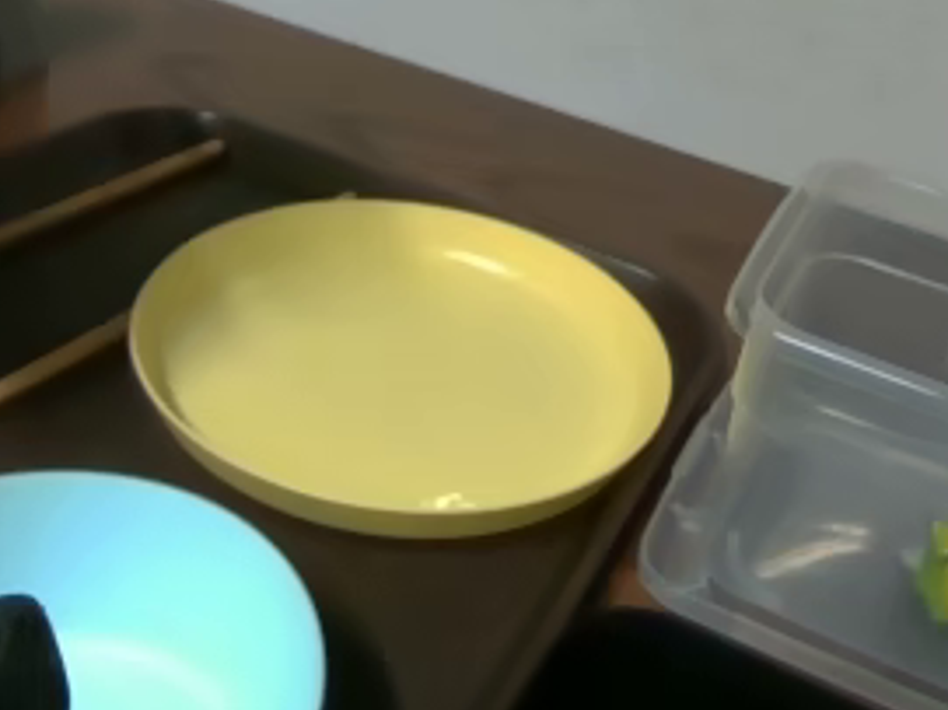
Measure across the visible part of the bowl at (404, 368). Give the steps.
Physical size ≈ 18.0 cm
Edges: (129, 339), (665, 398)
Size in pixels = √((665 - 129)² + (398 - 339)²) = 539 px
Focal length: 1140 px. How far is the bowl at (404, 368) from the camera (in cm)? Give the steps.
Distance from the camera = focal length × physical size / size in pixels = 1140 × 18.0 / 539 = 38.1 cm
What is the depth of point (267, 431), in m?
0.363
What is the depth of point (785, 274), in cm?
32.3
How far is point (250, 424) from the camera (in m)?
0.363
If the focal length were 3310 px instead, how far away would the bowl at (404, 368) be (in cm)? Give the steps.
Distance from the camera = focal length × physical size / size in pixels = 3310 × 18.0 / 539 = 110.5 cm
